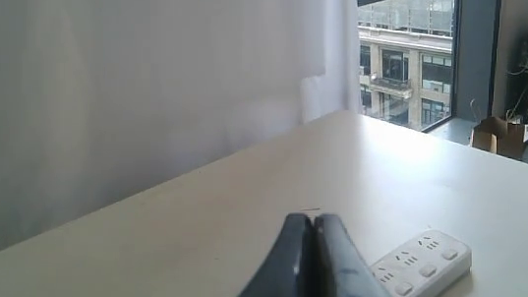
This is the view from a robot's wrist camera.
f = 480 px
up/down in my cam frame to face the power strip
Answer in JSON.
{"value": "down"}
What's the approach-axis offset to the power strip from the fingertips, in centimetres? Answer in JSON.
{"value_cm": 33.8}
am i left of the power strip
Answer in JSON.
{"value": true}
